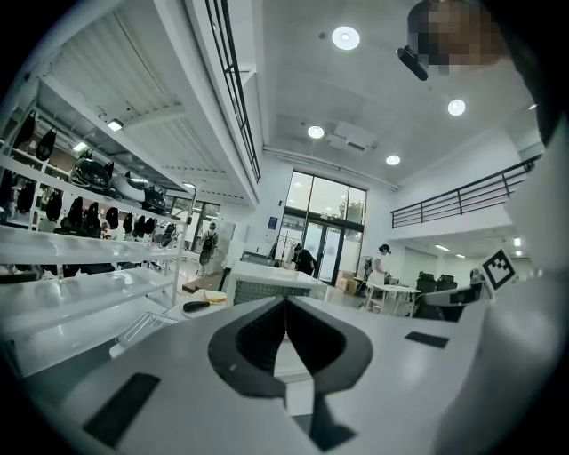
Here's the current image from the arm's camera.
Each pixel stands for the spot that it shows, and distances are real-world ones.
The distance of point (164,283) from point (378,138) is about 6.72 m.
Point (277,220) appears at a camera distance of 4.94 m.
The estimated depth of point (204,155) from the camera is 2.43 m.
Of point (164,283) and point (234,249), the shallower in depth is point (164,283).
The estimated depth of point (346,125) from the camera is 3.44 m.
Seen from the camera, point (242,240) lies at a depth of 4.60 m.
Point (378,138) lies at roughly 3.64 m from the camera.
